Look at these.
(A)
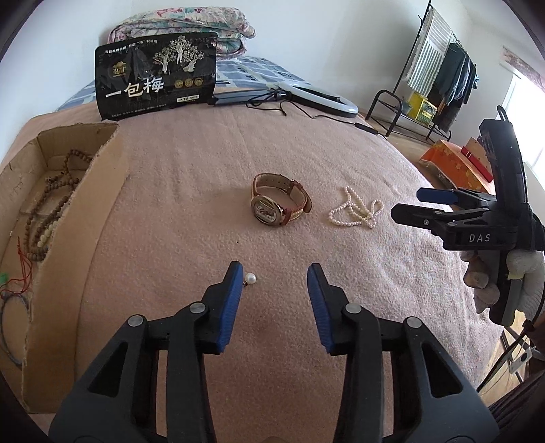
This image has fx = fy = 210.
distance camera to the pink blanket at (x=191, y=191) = 20.1 cm.
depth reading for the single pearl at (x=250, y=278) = 15.2 cm.
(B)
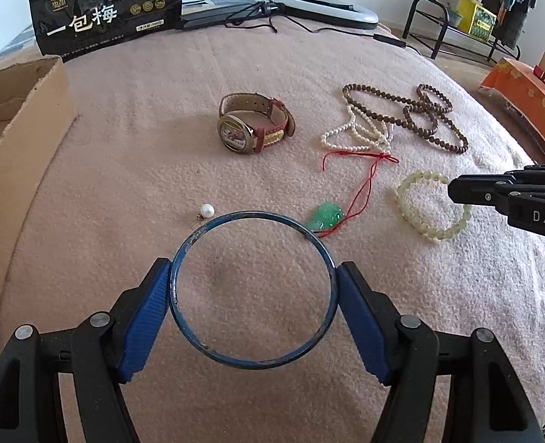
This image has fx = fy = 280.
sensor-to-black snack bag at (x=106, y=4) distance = 25.9 cm.
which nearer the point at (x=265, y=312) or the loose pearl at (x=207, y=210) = The point at (x=265, y=312).
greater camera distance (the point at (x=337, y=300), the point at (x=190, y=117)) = The point at (x=190, y=117).
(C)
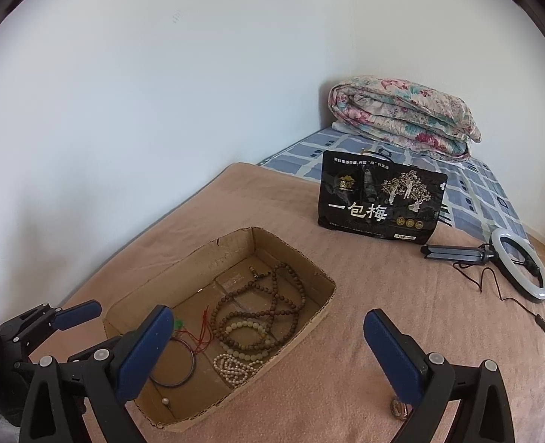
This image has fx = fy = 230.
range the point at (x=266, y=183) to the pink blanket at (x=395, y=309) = 41.1 cm.
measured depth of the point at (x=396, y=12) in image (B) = 152.2 cm.
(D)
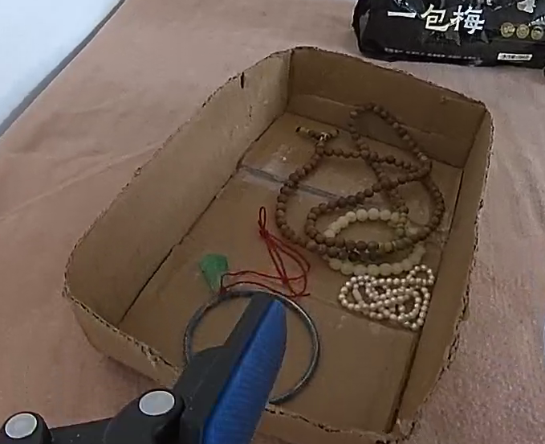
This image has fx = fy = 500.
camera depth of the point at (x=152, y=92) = 42.5 cm.
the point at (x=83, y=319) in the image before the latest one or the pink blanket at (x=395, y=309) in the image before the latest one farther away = The pink blanket at (x=395, y=309) in the image before the latest one.
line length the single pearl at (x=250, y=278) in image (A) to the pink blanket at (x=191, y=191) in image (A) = 10.9 cm.
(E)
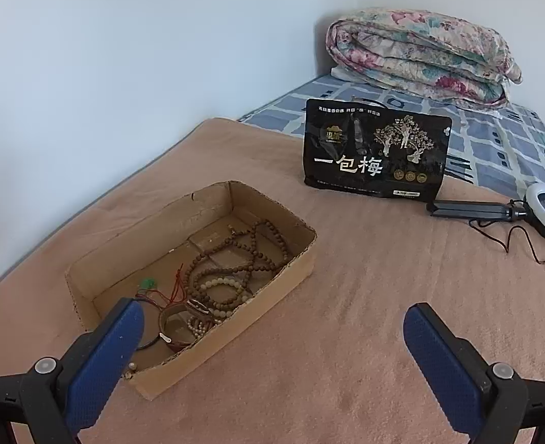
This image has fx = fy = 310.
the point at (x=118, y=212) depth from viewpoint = 47.5 cm.
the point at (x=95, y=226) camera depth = 45.1 cm.
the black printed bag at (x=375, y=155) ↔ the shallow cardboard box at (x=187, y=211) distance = 30.2 cm.
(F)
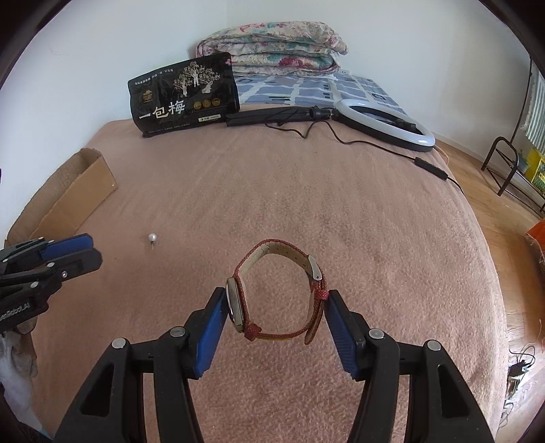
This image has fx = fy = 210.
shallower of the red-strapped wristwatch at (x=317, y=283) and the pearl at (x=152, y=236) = The red-strapped wristwatch.
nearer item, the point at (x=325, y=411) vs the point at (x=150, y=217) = The point at (x=325, y=411).
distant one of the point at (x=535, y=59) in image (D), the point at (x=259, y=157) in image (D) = The point at (x=535, y=59) in image (D).
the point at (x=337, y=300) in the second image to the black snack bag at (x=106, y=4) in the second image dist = 45.4 cm.
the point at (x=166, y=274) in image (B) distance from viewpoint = 10.5 cm.
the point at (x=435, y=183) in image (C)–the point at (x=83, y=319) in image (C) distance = 52.8 cm.
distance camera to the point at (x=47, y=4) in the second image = 19.9 cm.
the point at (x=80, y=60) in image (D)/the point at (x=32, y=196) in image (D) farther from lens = The point at (x=80, y=60) in image (D).
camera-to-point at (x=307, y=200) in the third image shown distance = 50.9 cm.
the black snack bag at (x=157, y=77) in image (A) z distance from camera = 27.3 cm.
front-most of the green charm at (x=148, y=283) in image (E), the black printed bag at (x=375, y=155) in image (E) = The green charm.
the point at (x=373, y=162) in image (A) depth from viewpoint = 35.0 cm.
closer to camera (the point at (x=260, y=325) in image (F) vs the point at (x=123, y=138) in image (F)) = The point at (x=260, y=325) in image (F).
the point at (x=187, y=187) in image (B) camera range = 17.8 cm.
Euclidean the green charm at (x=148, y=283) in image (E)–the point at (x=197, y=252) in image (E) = 7.9 cm.
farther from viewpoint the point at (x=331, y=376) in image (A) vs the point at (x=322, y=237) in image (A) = The point at (x=322, y=237) in image (A).
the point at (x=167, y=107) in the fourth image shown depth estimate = 40.9 cm.
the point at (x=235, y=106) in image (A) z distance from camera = 37.9 cm.
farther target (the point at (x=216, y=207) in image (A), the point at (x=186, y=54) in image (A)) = The point at (x=186, y=54) in image (A).
